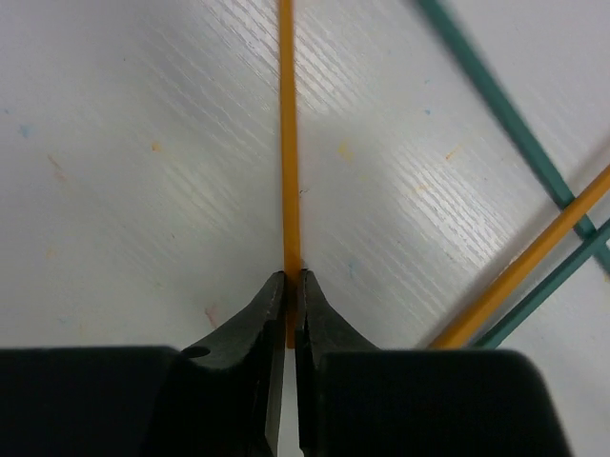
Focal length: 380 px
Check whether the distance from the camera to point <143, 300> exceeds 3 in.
Yes.
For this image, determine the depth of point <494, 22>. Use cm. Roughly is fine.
Point <494, 22> sits about 12 cm away.
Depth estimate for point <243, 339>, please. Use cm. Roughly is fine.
Roughly 8 cm from the viewpoint.
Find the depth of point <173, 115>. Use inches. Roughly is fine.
Approximately 5 in.
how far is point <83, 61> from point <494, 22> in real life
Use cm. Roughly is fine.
My estimate is 14 cm.
